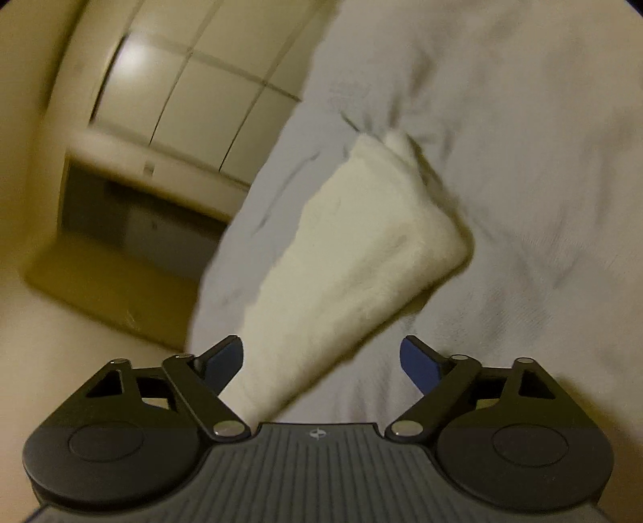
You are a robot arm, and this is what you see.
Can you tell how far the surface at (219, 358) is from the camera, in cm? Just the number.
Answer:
10.7
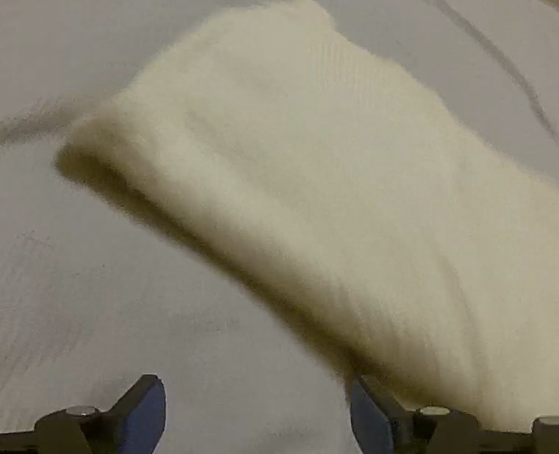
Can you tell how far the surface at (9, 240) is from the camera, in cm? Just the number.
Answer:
18.6
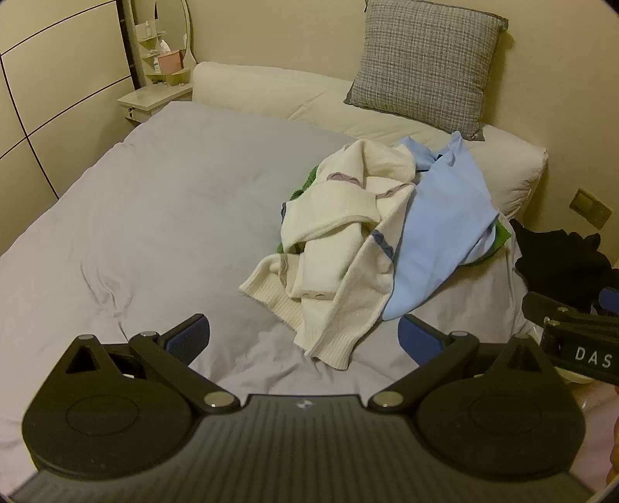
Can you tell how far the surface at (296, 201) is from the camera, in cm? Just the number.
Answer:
61.2
